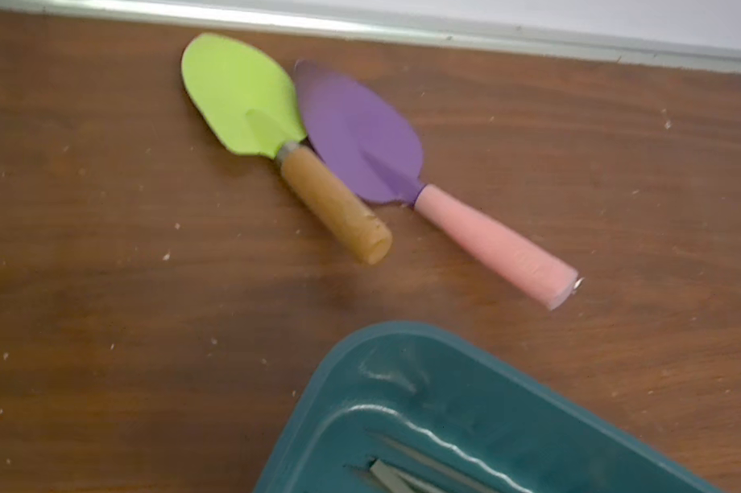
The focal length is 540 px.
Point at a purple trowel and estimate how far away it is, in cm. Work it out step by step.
Position in the image: (367, 144)
Endpoints: (293, 78), (552, 308)
Size in pixels = √((552 − 293)² + (308 − 78)²) = 346 px
Actual size ≈ 20.8 cm
Distance = focal length × actual size ÷ size in pixels = 540 × 20.8 ÷ 346 = 32.5 cm
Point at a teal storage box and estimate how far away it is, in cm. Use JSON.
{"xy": [411, 382], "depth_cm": 26.2}
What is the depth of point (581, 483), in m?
0.269
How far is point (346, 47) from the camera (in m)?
0.394
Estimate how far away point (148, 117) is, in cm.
33.2
